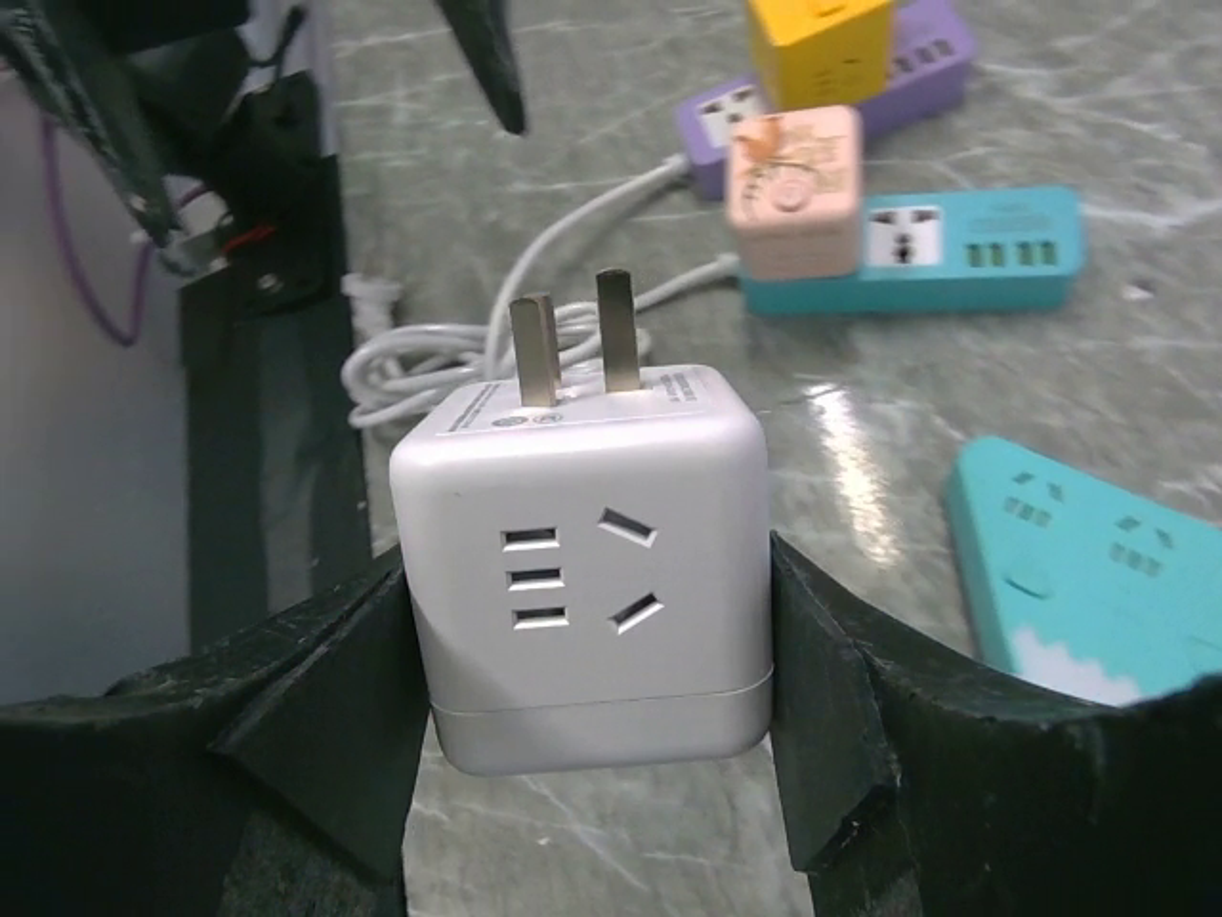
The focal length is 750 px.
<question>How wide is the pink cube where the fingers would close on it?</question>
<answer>Approx. 0.057 metres.</answer>
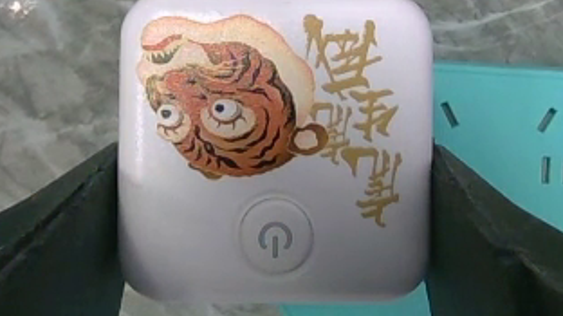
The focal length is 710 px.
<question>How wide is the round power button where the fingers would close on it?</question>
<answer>Approx. 0.012 metres.</answer>
